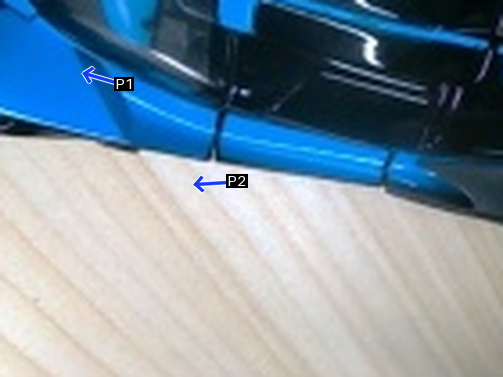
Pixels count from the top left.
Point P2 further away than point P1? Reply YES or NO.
YES.
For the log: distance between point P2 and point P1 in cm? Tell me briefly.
Estimated: 4.4 centimetres.
